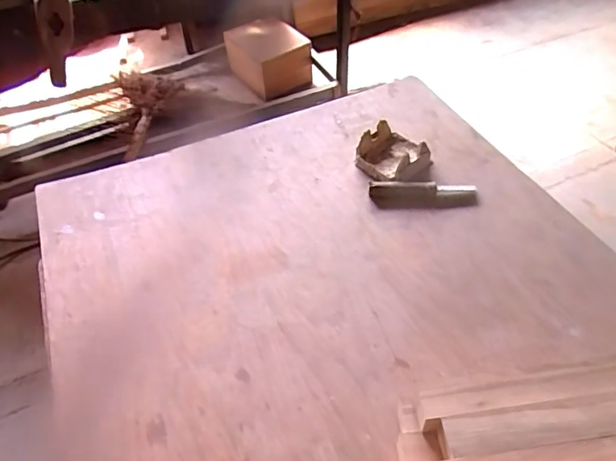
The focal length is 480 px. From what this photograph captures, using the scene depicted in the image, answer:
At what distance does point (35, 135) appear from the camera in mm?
2217

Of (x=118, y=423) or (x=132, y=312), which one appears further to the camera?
(x=132, y=312)

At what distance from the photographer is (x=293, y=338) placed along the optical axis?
698 mm

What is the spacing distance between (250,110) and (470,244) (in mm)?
1512

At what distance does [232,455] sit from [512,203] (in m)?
0.573

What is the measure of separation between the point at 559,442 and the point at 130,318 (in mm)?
562

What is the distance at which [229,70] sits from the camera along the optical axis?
93.76 inches

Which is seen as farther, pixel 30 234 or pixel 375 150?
pixel 30 234

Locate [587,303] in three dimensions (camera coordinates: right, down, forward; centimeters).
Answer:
(38.2, 10.0, 66.3)

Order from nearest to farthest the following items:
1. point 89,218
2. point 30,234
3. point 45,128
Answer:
point 89,218 → point 30,234 → point 45,128

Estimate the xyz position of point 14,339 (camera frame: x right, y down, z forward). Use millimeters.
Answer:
(-929, 345, 1533)

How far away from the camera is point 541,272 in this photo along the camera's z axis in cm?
69.7

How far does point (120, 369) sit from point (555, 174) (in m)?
1.757

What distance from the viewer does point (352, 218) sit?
0.817 metres

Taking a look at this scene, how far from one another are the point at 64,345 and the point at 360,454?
0.426m

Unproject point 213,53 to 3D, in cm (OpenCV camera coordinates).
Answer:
(-44.7, -83.5, 228.7)

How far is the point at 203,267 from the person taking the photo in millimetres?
768

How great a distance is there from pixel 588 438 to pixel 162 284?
59.1 centimetres

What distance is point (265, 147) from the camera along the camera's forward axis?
96.1 centimetres

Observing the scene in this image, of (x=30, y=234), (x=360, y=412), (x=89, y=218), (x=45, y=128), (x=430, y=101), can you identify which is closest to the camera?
(x=360, y=412)

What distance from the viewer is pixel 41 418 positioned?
1397 millimetres

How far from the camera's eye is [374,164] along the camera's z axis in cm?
92.1

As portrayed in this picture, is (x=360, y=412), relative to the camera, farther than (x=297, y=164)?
No
